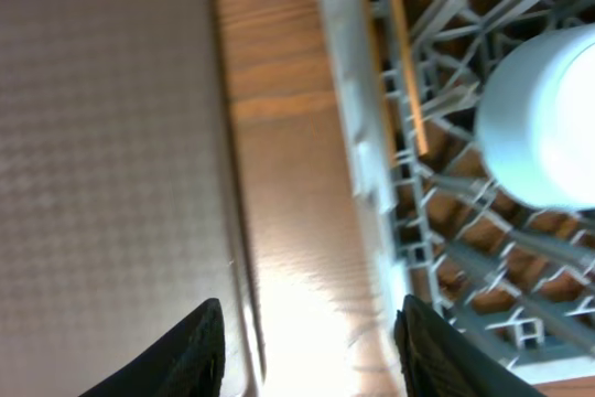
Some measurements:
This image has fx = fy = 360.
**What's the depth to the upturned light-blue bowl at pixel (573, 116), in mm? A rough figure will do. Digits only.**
186

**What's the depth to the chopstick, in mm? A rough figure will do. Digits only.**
259

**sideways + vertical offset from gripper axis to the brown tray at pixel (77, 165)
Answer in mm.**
196 left, 31 down

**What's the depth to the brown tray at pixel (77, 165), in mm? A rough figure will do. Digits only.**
304

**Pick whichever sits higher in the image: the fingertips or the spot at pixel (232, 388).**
the fingertips

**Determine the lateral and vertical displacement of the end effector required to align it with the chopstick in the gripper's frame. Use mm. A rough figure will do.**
75 right, 43 up

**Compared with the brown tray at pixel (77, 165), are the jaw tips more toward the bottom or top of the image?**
bottom

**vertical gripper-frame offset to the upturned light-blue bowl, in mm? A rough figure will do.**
32 up

